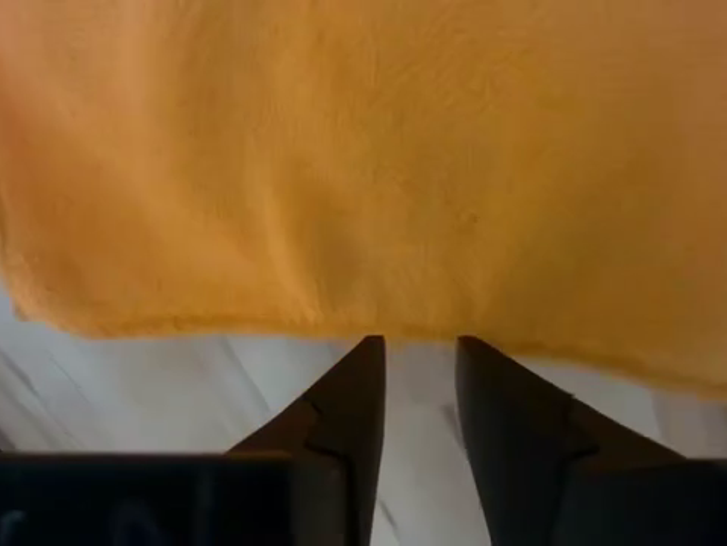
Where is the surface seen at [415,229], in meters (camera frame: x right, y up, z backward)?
(0.012, 0.010, -0.109)

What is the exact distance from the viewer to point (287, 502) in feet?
0.117

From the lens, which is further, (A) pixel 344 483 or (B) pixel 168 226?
(B) pixel 168 226

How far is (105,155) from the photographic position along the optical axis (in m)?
0.127

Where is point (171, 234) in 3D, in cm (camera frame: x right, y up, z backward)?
(-5.0, 1.0, -13.1)

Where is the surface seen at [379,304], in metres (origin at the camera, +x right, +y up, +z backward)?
(0.004, -0.008, -0.121)

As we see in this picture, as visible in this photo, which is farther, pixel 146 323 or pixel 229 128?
pixel 146 323

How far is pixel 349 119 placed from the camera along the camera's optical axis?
0.338 feet

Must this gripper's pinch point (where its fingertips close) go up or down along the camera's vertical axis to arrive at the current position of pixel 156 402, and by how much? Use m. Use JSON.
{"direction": "down", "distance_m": 0.026}

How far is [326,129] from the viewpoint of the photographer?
106mm

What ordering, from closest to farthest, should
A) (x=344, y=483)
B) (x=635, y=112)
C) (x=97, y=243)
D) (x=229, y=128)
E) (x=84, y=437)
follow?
1. (x=344, y=483)
2. (x=635, y=112)
3. (x=229, y=128)
4. (x=97, y=243)
5. (x=84, y=437)

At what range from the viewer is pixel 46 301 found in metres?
0.154

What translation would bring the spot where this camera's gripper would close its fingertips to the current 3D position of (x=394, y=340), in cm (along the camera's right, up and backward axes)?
(-0.7, 0.3, -1.7)

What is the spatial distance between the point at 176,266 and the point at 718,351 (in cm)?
13.2

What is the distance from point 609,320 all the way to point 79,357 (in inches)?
6.84

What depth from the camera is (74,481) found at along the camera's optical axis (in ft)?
0.115

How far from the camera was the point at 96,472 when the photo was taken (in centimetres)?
3.5

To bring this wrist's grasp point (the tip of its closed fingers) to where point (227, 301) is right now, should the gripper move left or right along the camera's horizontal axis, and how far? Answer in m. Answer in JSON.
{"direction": "left", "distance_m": 0.052}

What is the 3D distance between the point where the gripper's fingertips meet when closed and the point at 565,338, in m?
0.031

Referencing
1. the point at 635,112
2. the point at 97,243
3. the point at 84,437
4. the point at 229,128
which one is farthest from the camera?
the point at 84,437

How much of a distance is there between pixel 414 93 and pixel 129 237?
88 mm

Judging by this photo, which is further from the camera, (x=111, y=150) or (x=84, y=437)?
(x=84, y=437)

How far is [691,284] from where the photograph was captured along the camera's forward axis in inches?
3.74

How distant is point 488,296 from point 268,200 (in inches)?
2.20

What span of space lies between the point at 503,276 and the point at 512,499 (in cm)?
4.8

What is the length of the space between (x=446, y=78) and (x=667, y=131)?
0.135 feet

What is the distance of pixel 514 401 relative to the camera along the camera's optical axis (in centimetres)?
7.3
